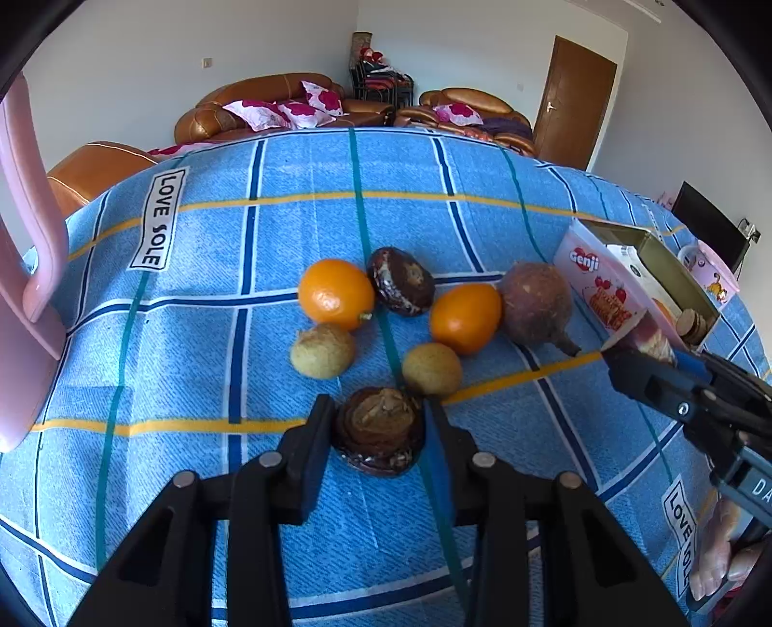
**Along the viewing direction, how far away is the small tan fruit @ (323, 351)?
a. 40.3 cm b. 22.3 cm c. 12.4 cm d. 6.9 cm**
c. 12.4 cm

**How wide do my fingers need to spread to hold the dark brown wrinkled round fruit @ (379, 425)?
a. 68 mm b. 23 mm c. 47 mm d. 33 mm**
d. 33 mm

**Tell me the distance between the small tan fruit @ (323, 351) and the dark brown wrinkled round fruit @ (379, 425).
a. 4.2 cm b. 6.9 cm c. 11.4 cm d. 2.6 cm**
a. 4.2 cm

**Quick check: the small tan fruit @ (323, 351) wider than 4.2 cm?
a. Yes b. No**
b. No

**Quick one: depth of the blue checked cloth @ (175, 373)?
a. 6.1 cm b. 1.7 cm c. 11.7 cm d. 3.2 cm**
c. 11.7 cm

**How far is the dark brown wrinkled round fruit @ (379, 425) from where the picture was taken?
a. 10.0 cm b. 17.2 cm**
a. 10.0 cm

